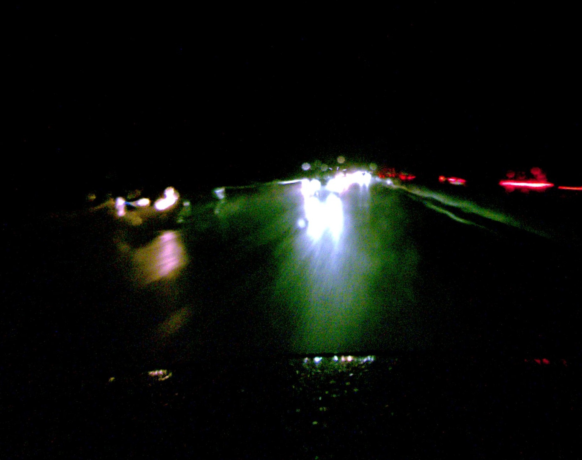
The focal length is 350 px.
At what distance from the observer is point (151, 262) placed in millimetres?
8117

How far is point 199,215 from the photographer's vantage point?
14985mm

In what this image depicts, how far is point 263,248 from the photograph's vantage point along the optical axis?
867 cm

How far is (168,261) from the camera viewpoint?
805 centimetres

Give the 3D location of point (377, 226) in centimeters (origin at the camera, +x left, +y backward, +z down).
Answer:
(-258, -1048, -5)

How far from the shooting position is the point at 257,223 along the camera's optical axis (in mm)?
13087

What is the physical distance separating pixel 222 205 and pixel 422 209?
9.04 metres

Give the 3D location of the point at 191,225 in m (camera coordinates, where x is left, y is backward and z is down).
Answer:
(3.60, -14.07, -0.24)

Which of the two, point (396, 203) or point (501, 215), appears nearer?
point (501, 215)

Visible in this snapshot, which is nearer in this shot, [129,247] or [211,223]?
[129,247]

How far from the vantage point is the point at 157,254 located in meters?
8.95

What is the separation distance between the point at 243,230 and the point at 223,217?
13.3 ft

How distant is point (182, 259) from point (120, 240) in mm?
4146

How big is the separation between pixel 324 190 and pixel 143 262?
21.6 metres

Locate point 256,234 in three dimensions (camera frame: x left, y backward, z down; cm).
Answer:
(97, -1061, 13)

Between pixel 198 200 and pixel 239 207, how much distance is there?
5471mm

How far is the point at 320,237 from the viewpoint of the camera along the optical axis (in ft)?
31.1

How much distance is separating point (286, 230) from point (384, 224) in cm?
310

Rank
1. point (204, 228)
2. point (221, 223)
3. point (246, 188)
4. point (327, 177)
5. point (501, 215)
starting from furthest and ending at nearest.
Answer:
1. point (246, 188)
2. point (327, 177)
3. point (221, 223)
4. point (204, 228)
5. point (501, 215)

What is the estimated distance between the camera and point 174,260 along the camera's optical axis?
26.7 ft

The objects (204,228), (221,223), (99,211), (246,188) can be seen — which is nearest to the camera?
(204,228)

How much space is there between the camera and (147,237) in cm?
1150

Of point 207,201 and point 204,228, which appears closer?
point 204,228
